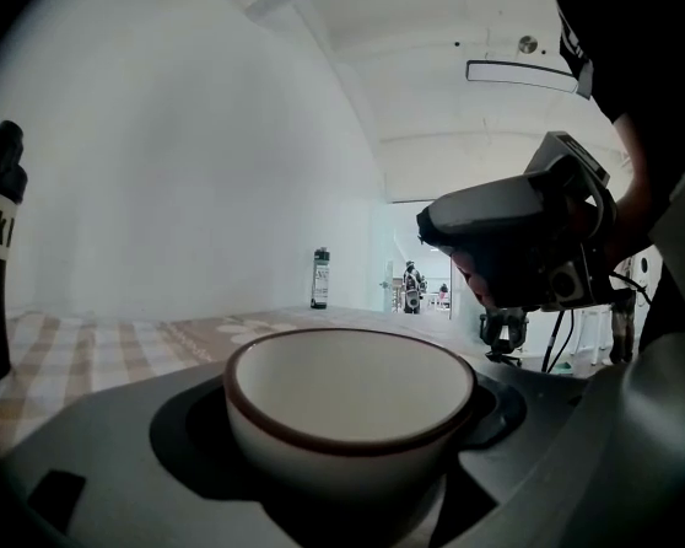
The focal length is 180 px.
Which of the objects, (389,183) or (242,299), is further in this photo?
(389,183)

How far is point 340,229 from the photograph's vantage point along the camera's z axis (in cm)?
119.8

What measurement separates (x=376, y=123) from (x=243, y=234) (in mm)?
3107

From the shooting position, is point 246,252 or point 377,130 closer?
point 246,252

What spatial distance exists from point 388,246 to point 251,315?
240.8 cm

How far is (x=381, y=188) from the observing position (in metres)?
2.361

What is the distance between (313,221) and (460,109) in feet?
10.027

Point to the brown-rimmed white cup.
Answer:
(350,395)

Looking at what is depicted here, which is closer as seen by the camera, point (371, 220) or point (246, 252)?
point (246, 252)

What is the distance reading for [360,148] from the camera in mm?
1558

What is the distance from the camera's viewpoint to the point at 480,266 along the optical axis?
10.3cm

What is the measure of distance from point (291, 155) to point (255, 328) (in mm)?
715

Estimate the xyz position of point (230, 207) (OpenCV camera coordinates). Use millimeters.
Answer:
(-333, -194, 480)

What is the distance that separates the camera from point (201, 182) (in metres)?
0.388

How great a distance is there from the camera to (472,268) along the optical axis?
109mm

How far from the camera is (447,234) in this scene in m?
0.097

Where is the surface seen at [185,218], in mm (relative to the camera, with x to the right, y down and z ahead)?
(-384, -132, 365)

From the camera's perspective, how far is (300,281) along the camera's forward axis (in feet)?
2.671
